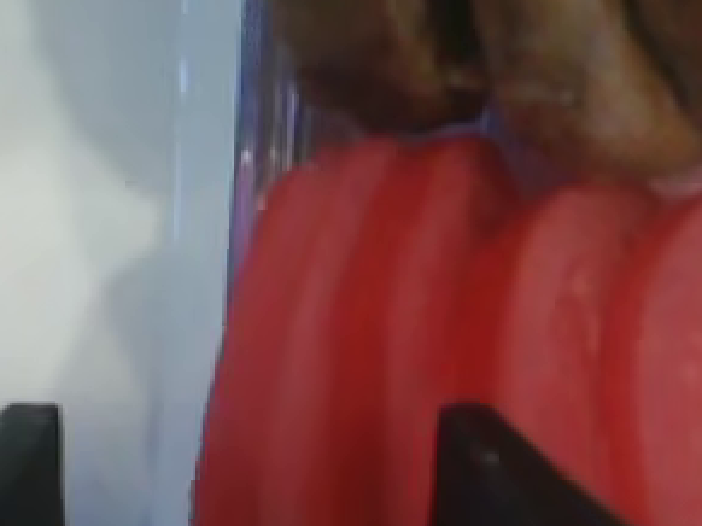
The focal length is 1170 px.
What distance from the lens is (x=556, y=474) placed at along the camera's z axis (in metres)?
0.10

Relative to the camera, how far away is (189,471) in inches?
7.44

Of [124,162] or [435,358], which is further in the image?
[124,162]

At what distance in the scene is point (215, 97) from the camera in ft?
0.61

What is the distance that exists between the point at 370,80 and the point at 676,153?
4.5 centimetres

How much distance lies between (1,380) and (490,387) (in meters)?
0.08

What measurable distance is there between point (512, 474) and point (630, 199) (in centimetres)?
7.4

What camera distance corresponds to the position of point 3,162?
0.18 metres

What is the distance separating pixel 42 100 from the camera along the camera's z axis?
0.18 metres

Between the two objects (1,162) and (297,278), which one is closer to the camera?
(297,278)

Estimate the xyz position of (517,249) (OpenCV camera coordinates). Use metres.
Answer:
(0.021, -0.002, 0.152)

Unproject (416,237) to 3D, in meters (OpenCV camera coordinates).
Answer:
(0.008, -0.003, 0.141)

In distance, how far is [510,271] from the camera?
0.492 feet

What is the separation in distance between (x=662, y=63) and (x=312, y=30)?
0.153 feet

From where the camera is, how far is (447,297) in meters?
0.15

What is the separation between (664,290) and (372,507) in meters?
0.05

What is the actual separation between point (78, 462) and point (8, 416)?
0.08m

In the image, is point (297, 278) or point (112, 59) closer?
point (297, 278)

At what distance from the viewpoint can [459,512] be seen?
0.11 meters

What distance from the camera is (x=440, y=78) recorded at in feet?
0.47

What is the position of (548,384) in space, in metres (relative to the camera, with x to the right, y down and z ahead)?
(0.025, 0.016, 0.154)
